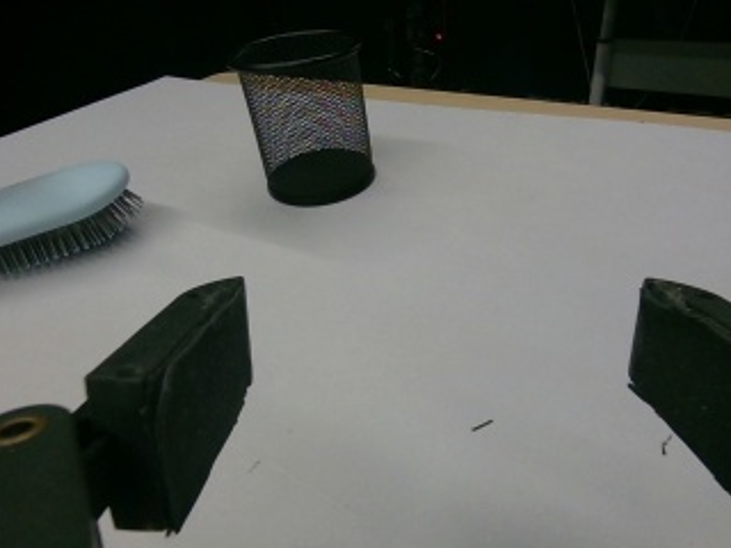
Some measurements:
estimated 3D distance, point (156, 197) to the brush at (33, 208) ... 93 mm
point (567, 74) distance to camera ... 1697 mm
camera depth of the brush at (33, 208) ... 320 mm
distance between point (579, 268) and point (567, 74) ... 1700 mm
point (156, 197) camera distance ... 400 mm
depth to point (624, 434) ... 187 mm
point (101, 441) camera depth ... 63 mm
